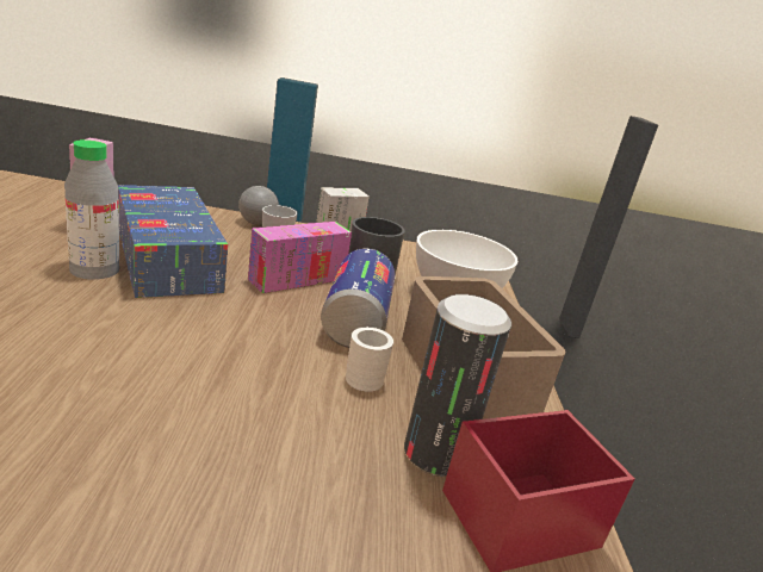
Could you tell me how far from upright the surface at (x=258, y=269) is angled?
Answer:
0°
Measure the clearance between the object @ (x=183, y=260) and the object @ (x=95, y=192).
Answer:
0.009 meters
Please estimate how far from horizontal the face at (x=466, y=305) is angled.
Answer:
0°
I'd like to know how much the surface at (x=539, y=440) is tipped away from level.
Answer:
90°
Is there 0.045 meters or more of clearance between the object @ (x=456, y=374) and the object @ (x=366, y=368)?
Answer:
yes
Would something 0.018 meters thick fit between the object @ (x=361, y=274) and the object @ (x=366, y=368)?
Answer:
yes
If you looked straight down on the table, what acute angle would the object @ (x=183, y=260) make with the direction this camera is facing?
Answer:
31°
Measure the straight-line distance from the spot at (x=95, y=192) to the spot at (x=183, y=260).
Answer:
0.107 meters
